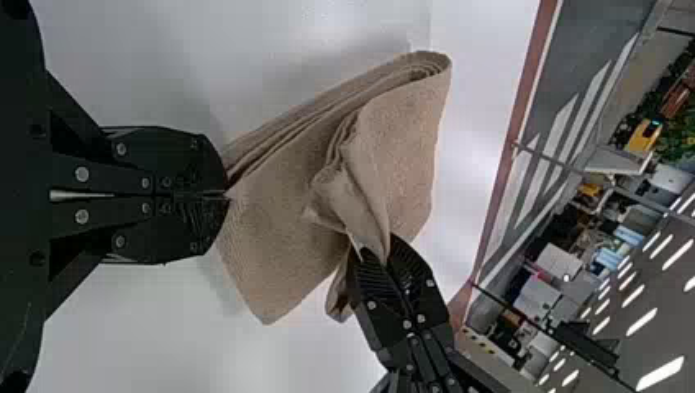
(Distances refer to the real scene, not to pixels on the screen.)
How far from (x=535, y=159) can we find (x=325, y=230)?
4481 mm

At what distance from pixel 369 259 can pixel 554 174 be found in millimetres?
6111

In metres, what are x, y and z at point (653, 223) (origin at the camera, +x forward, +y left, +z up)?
(8.417, -7.321, -0.684)

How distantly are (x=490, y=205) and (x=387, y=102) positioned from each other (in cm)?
381.0

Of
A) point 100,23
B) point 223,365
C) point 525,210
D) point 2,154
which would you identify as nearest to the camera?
point 2,154

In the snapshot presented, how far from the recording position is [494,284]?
6.46 metres

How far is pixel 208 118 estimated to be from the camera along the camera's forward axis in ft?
0.66

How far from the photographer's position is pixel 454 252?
0.71 m

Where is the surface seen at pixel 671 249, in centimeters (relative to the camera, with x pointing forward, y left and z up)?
(760.0, -699.5, -118.5)

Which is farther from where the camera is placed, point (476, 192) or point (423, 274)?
point (476, 192)

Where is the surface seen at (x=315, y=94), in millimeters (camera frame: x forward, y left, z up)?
(250, 23, 71)

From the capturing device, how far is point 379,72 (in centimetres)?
27.6

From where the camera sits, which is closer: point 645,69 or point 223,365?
point 223,365

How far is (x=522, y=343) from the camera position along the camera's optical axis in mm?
8255

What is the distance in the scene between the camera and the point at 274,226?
0.824ft

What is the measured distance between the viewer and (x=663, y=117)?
7797mm

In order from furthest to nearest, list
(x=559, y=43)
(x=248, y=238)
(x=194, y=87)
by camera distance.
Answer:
(x=559, y=43) → (x=248, y=238) → (x=194, y=87)

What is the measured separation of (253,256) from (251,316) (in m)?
0.10

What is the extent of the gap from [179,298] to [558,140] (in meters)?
5.09

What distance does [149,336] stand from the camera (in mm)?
251

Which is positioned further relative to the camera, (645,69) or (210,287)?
(645,69)

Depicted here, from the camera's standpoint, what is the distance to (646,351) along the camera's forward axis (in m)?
5.69

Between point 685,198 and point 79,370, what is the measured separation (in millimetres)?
12355
